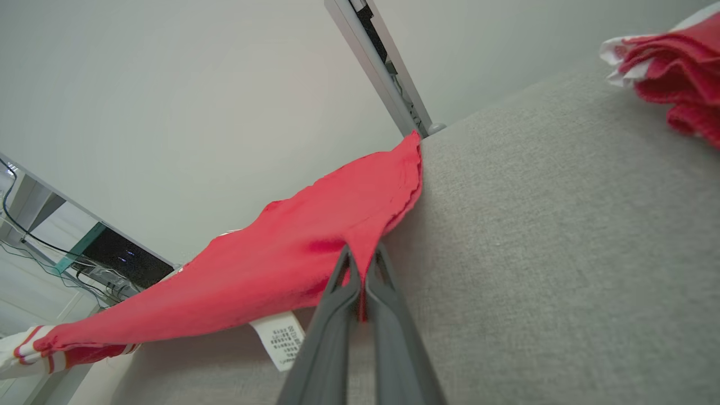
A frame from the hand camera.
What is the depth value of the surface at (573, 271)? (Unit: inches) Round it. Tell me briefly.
The depth is 5 inches.

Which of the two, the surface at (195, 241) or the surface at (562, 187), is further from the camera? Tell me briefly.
The surface at (195, 241) is the more distant one.

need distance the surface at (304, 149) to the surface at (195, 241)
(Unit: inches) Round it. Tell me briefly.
Close to 23 inches.

